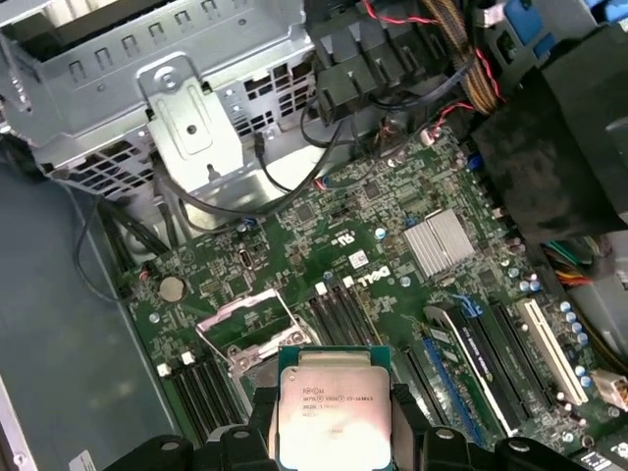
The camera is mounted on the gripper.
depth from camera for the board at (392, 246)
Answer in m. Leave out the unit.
0.318

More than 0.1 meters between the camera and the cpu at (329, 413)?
Yes.

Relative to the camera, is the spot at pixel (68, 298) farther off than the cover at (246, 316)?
No.

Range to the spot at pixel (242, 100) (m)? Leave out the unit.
0.275

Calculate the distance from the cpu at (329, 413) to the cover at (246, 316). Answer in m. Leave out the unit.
0.178

